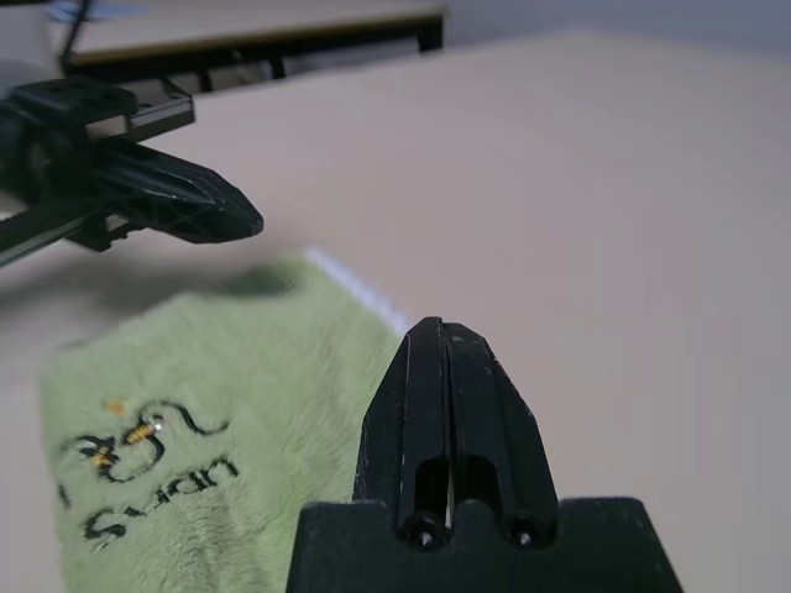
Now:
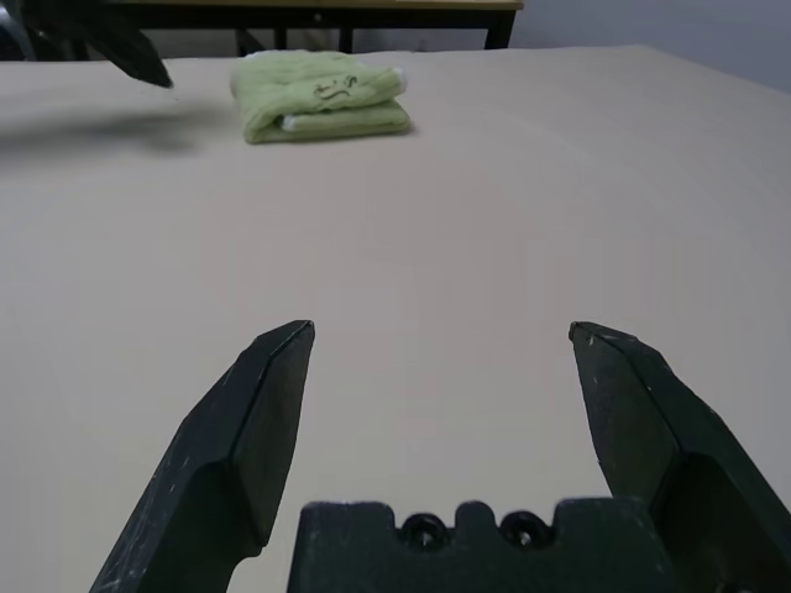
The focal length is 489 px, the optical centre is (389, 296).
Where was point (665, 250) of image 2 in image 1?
[726, 232]
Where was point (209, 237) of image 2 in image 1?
[111, 345]
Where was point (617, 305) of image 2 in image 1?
[702, 327]
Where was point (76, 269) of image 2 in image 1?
out of view
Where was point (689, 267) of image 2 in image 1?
[766, 249]
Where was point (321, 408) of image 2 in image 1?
out of view
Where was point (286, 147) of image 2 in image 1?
hidden
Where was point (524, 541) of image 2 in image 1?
on the gripper
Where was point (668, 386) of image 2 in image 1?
on the gripper
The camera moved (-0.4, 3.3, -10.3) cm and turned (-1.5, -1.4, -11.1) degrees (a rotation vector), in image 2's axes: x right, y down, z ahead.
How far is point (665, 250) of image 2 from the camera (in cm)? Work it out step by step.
Same point in image 1: (726, 232)
Lens distortion: small
Corrected for the turn = (726, 232) rotated by (1.5, 1.4, 11.1) degrees = (752, 286)
Disparity in x = 752 - 665 = 87 px
Pixels from centre = 752 - 389 = 363 px
Depth = (focal length * move right - pixels from centre * move ahead) / disparity = (489 * (-0.4) - 363 * (-10.3)) / 87 = (-195.6 - (-3738.9)) / 87 = 3543.3 / 87 = 40.7 cm
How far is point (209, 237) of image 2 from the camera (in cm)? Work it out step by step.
Same point in image 1: (111, 345)
Lens distortion: small
Corrected for the turn = (111, 345) rotated by (1.5, 1.4, 11.1) degrees = (124, 279)
Disparity in x = 124 - 209 = -85 px
Pixels from centre = 124 - 389 = -265 px
Depth = (focal length * move right - pixels from centre * move ahead) / disparity = (489 * (-0.4) - (-265) * (-10.3)) / (-85) = (-195.6 - 2729.5) / (-85) = -2925.1 / (-85) = 34.4 cm
